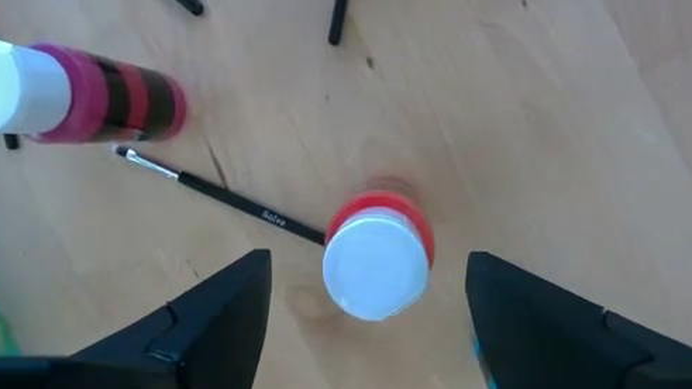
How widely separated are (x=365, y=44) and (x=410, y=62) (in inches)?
0.86

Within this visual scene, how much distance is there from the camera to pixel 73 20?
219mm

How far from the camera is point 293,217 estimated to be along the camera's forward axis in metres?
0.219

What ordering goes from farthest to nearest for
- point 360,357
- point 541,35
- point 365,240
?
point 360,357
point 541,35
point 365,240

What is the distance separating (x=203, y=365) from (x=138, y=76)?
0.151 m

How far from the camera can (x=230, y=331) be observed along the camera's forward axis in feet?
0.247

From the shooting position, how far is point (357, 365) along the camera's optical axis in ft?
0.735

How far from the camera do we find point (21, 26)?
22.2cm

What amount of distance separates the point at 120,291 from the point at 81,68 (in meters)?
0.130

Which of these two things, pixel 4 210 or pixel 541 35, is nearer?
pixel 541 35

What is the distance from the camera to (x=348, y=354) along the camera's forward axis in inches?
8.81

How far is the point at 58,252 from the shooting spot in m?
0.234

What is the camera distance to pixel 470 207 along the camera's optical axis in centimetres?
21.0

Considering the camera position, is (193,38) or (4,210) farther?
(4,210)

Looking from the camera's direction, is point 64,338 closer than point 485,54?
No

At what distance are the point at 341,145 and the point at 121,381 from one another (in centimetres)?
17.4

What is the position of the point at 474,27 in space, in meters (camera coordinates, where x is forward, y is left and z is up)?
(0.200, -0.056, 0.073)

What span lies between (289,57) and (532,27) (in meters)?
0.107

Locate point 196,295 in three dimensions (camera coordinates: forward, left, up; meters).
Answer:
(0.078, 0.026, -0.018)

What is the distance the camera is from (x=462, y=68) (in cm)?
20.3

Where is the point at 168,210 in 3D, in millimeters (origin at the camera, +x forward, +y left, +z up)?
(225, 89, -8)

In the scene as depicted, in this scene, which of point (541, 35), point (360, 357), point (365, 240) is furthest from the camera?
point (360, 357)

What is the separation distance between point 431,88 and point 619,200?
95mm
